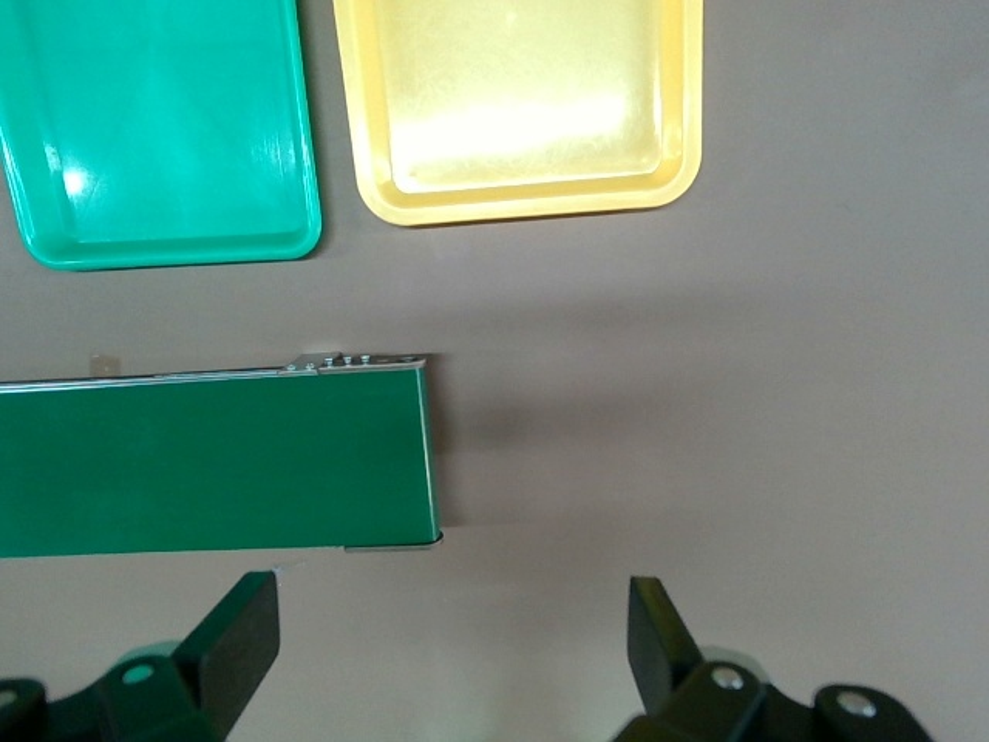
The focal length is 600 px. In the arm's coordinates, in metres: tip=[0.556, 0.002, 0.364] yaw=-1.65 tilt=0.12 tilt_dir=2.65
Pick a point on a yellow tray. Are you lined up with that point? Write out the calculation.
Yellow tray: pixel (506, 108)
Going straight down, the gripper lands at: (502, 346)
Gap right in the picture ≈ 0.006 m
Gap up in the picture ≈ 0.193 m
Picture right, in the arm's axes = (cos(yaw), sin(yaw)) = (cos(-1.65), sin(-1.65)) = (-0.079, -0.997)
Picture up, in the arm's axes = (-sin(yaw), cos(yaw)) = (0.997, -0.079)
Move = gap right × picture right + gap up × picture up = 0.006 × (-0.079, -0.997) + 0.193 × (0.997, -0.079) = (0.192, -0.021) m
Target = tip + move = (0.556, 0.002) + (0.192, -0.021) = (0.748, -0.019) m
Distance to move = √(0.192² + (-0.021)²) = 0.193 m
Lined up (within 0.02 m)? 0.193 ≥ 0.02, so no
